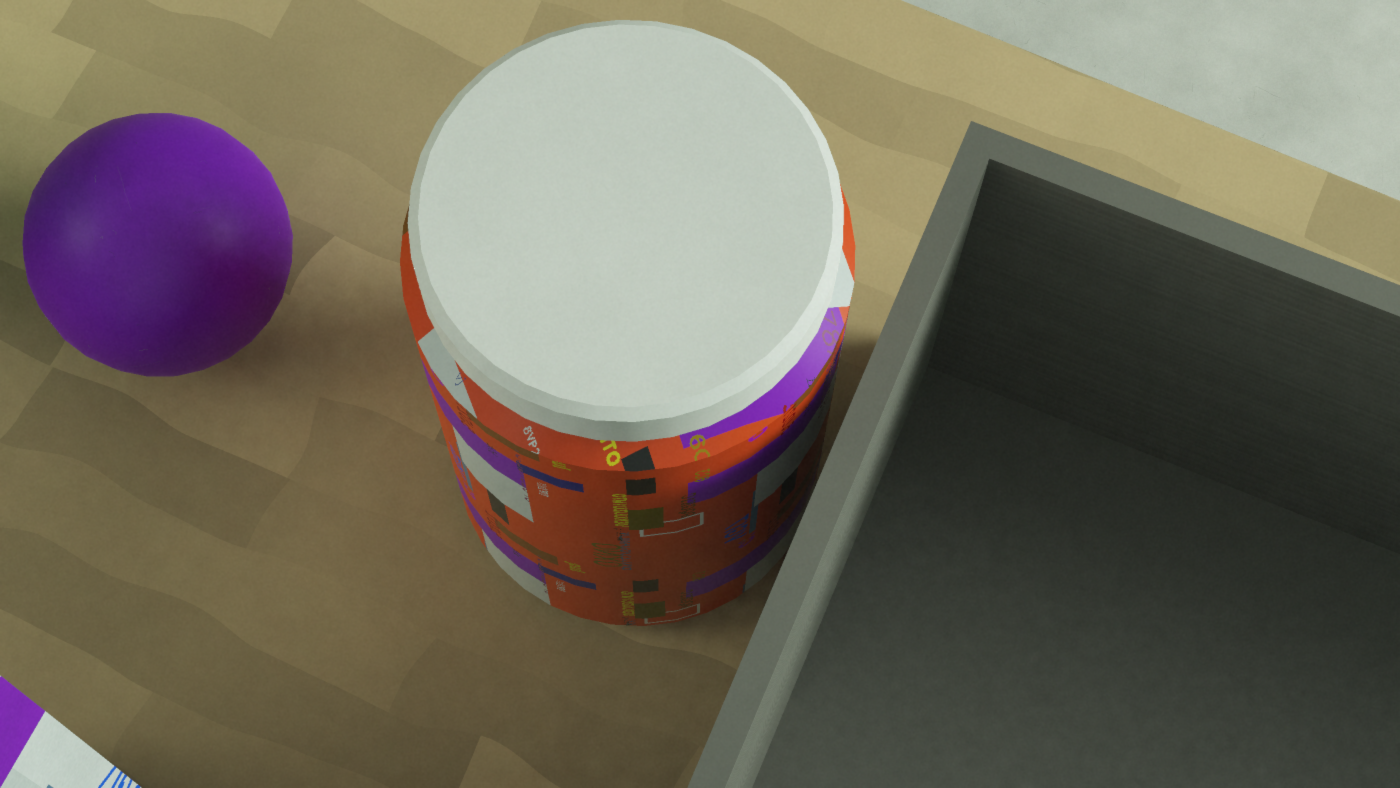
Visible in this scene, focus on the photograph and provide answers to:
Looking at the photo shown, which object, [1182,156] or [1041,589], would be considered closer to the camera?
[1041,589]

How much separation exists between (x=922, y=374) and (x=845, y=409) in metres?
0.022

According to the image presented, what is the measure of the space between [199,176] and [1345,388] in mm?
244

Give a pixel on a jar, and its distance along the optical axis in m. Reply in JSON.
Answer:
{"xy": [630, 314], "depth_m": 0.413}

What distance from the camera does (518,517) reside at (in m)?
0.478

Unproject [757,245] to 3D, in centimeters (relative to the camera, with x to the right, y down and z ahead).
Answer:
(1.0, -2.6, 41.7)

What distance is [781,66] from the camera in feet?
1.932

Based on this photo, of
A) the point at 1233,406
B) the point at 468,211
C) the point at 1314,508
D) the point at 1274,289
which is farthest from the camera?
the point at 1314,508

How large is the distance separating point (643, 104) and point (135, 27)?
0.698ft

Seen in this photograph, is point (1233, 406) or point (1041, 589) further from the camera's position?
point (1041, 589)

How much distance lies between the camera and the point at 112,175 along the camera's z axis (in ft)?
1.685

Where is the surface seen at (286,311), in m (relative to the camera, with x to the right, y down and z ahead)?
(-0.098, -0.020, 0.567)

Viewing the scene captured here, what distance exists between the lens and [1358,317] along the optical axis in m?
0.448

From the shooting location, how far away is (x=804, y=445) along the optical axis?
46.9 centimetres

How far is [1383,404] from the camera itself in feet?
1.568

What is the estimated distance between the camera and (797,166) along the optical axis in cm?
42.2

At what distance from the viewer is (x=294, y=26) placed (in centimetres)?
59.1

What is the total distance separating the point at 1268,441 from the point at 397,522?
19.6 centimetres
